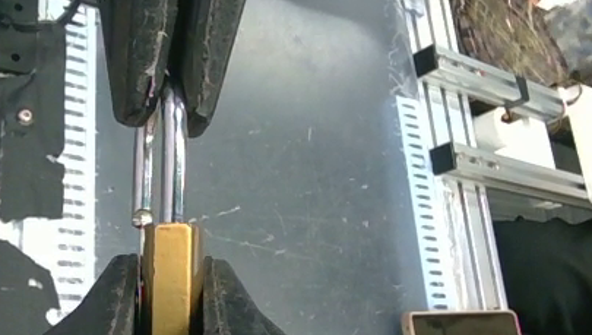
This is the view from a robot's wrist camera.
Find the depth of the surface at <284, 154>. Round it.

56 centimetres

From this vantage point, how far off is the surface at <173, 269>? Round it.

11 centimetres

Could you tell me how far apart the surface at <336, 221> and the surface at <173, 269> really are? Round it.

47 centimetres

